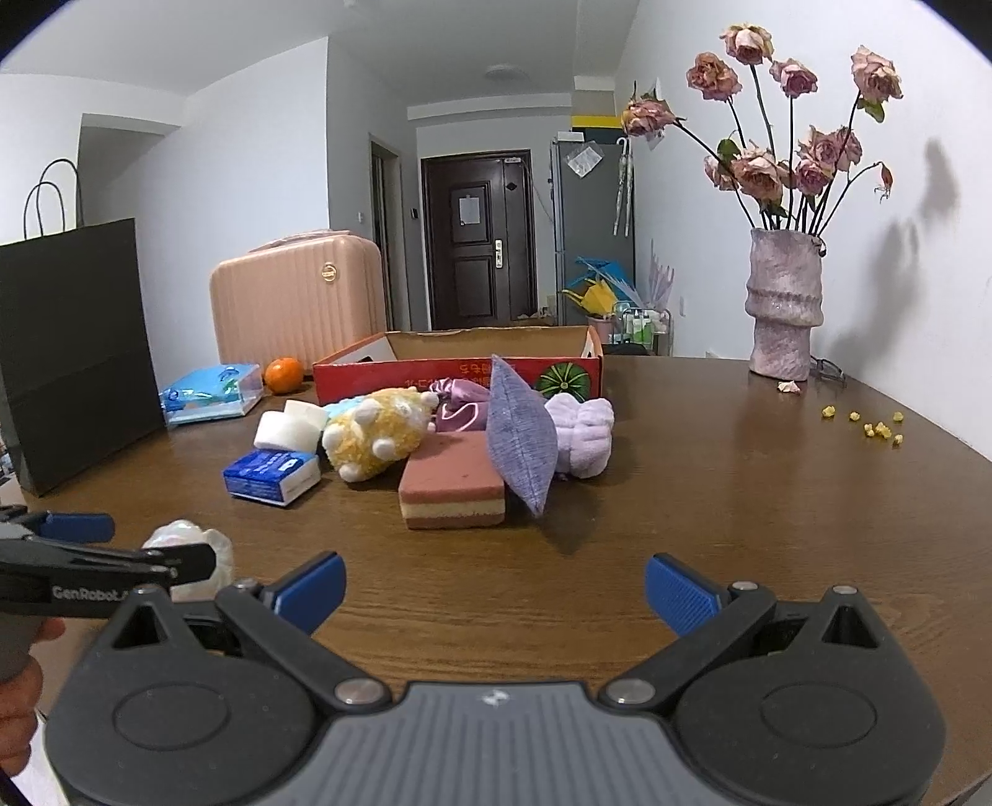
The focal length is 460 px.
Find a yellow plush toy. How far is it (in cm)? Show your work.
Pixel: (384, 429)
Opposite edges: (365, 398), (402, 458)
Apparent size = sqrt((402 - 365)^2 + (458 - 398)^2) = 70 px
Real size ≈ 5.2 cm
Distance = focal length * real size / apparent size = 460 * 5.2 / 70 = 34.2 cm
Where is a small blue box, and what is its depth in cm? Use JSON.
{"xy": [270, 477], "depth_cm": 33.9}
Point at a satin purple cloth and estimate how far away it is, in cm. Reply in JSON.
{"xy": [463, 410], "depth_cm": 40.0}
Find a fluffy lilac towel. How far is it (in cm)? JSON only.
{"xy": [583, 426], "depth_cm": 35.8}
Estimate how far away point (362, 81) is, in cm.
268.5
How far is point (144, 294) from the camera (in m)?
2.865
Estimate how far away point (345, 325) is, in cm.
69.7
